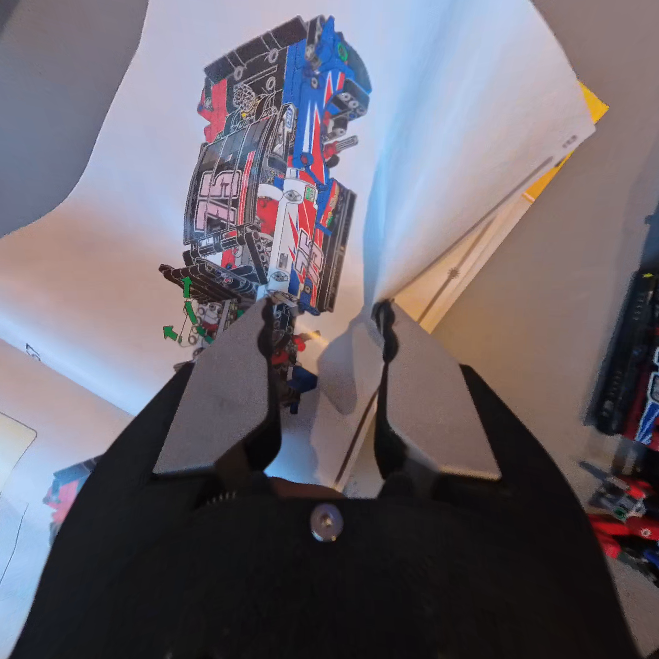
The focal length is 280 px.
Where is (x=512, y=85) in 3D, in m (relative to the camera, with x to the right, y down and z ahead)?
(0.088, -0.117, 0.133)

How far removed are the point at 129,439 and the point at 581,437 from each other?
0.24 metres

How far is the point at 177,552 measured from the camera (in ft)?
0.15

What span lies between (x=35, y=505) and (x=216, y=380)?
0.14 metres

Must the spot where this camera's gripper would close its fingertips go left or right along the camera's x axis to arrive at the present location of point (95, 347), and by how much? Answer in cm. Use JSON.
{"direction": "left", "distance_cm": 10.9}

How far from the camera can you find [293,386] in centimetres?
15.5

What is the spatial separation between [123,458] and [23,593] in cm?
20.2

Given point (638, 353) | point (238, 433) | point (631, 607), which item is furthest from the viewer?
point (631, 607)

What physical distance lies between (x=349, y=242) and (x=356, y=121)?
0.06 metres

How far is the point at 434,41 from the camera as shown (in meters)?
0.13

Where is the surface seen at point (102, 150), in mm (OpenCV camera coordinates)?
(-109, -86, 133)

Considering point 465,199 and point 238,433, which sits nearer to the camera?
point 238,433

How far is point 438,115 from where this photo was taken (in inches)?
5.15

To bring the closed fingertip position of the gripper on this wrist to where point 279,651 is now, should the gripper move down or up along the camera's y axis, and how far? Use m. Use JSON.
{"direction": "down", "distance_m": 0.058}

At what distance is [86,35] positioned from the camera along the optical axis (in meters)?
0.13

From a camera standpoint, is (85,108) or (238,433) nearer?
(238,433)

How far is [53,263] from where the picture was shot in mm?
128

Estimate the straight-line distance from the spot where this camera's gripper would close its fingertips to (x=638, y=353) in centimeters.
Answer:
17.7

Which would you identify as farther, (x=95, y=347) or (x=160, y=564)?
(x=95, y=347)

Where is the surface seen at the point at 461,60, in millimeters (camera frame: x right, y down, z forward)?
(62, -125, 129)

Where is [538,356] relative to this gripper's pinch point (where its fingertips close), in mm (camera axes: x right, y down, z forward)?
(125, 31, 13)

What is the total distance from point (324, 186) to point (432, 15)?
0.09 meters

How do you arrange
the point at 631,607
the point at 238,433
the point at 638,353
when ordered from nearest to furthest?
the point at 238,433 < the point at 638,353 < the point at 631,607

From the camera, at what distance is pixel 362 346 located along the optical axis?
153 millimetres

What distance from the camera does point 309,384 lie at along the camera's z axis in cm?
15.6

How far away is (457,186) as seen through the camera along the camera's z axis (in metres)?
0.14

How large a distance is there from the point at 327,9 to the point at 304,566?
20.3 cm
